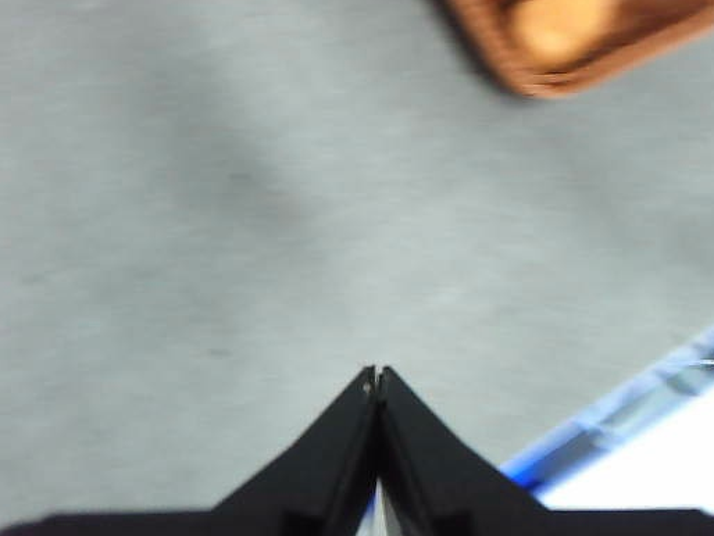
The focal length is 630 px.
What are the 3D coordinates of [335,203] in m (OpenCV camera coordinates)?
(-0.015, -0.046, 0.443)

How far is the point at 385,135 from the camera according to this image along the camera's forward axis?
1.511 ft

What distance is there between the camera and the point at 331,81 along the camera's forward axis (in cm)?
46.9

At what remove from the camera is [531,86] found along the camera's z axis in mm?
444

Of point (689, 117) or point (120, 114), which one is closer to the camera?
point (120, 114)

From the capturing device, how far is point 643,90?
492 mm

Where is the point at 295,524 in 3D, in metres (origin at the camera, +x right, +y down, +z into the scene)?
(-0.006, 0.024, 0.061)

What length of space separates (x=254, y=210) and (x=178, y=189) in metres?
0.054

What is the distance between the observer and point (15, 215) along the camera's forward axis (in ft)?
1.383

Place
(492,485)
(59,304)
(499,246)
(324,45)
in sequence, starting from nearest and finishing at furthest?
(492,485), (59,304), (499,246), (324,45)

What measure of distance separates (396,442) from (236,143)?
381mm

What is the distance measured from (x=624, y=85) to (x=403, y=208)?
0.688ft

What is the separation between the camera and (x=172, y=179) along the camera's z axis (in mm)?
438

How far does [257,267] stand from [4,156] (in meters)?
0.185

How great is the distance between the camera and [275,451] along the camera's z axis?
0.397 m

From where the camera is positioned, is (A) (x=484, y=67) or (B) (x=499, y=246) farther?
(A) (x=484, y=67)

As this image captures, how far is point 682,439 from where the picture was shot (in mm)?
455
